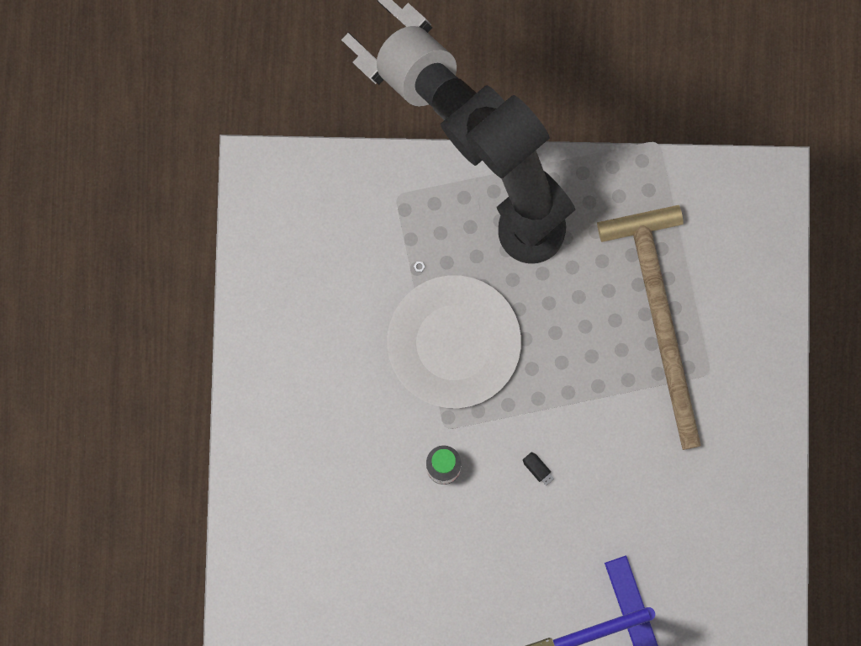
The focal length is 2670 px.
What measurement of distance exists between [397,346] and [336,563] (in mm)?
295

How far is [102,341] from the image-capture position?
14.128ft

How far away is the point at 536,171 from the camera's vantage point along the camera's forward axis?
3.219 meters

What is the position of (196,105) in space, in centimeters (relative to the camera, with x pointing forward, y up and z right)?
(435.6, 35.4, -38.1)

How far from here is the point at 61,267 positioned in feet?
14.180

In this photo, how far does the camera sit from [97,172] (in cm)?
434.2

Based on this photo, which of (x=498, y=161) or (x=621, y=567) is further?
(x=621, y=567)

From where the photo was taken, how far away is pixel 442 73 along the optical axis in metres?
3.300

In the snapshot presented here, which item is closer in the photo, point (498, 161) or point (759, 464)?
point (498, 161)

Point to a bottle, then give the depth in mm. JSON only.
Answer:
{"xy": [443, 464], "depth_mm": 3383}

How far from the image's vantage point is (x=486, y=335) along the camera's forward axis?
3511 millimetres

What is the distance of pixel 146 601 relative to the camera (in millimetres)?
4252

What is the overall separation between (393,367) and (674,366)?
0.367m

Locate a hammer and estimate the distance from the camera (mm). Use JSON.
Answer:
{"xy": [659, 306], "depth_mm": 3494}

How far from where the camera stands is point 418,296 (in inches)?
138.11

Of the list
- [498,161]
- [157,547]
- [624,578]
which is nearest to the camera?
[498,161]

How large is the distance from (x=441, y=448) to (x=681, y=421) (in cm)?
32.1

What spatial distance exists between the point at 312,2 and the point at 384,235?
94.5 cm

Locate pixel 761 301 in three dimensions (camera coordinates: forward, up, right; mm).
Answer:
(3521, 28, 436)
